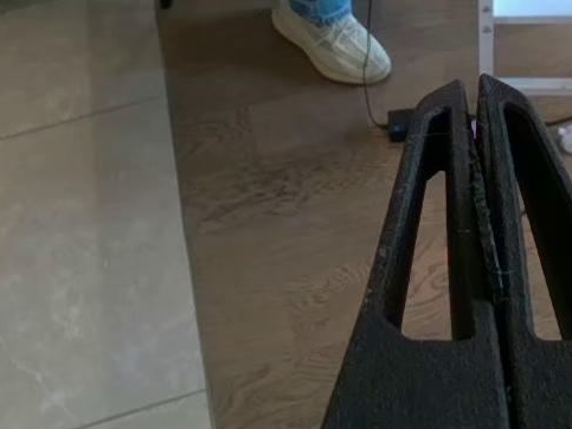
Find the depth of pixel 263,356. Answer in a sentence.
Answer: The z-distance from the camera to pixel 263,356 is 1185 millimeters.
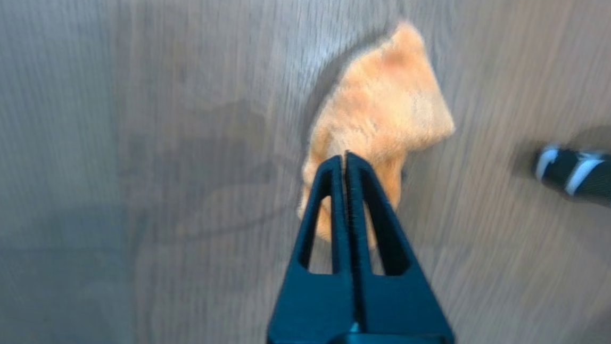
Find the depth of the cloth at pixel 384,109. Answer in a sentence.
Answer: The z-distance from the camera to the cloth at pixel 384,109 is 245 millimeters.
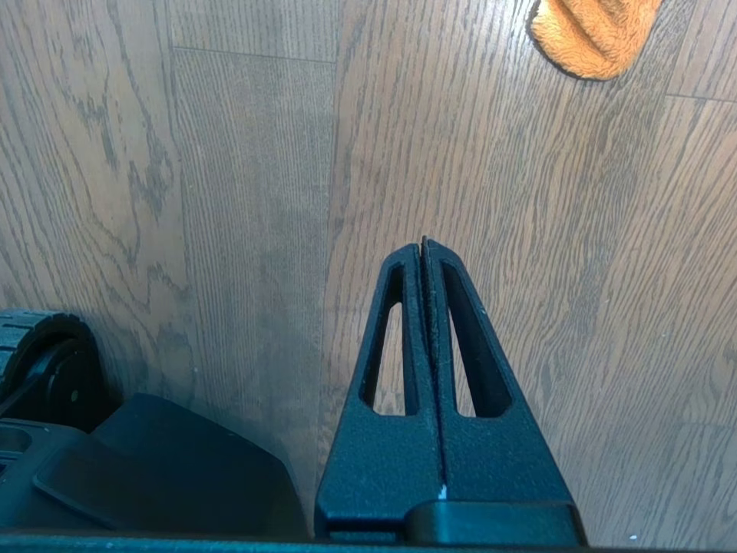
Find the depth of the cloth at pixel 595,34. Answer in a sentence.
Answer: The z-distance from the camera to the cloth at pixel 595,34 is 325 millimeters.
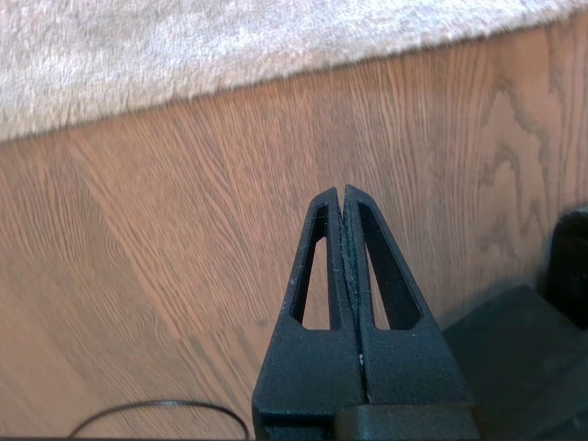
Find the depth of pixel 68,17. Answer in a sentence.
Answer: The z-distance from the camera to pixel 68,17 is 310 millimeters.
